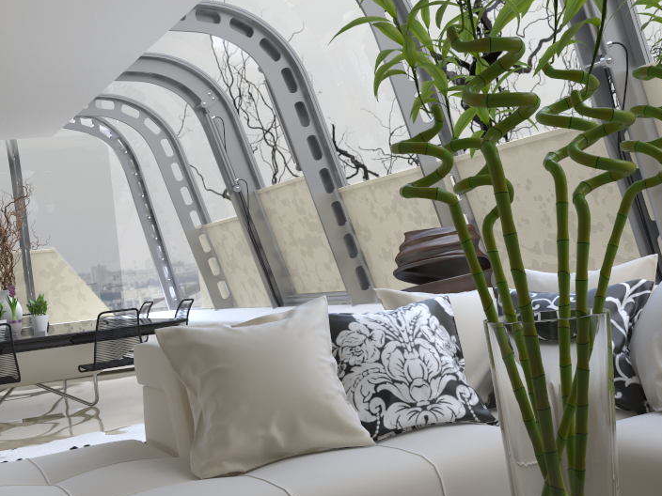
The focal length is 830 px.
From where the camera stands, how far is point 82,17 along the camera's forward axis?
5.56 metres

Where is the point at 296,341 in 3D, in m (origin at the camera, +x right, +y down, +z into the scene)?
(-0.11, 0.30, 2.70)

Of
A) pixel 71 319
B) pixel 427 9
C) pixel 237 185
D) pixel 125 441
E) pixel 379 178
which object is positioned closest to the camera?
pixel 427 9

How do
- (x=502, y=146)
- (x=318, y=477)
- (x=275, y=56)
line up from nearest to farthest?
(x=318, y=477), (x=502, y=146), (x=275, y=56)

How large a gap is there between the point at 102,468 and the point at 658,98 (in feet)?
10.7

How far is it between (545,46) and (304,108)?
269cm

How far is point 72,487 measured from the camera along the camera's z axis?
2.53 meters

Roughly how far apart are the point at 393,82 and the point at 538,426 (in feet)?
14.9

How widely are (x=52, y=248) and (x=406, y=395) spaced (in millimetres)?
9083

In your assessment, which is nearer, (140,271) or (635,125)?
(635,125)

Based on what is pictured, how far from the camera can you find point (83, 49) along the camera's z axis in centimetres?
627

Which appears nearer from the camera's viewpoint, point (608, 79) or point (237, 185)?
point (608, 79)

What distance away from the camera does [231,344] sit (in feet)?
8.74

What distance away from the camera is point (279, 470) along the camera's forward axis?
2.43m

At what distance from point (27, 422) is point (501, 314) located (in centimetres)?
536

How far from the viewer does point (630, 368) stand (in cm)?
286

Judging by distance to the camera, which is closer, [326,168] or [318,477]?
[318,477]

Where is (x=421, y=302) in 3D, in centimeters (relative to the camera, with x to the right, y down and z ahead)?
(34, 20, 314)

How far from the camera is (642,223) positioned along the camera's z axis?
4.42m

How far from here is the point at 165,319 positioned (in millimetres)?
7560

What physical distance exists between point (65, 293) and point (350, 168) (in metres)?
5.67

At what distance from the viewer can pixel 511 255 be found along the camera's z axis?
4.26 ft

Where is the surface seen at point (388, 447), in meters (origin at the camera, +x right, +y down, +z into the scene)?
(0.18, 0.63, 2.61)
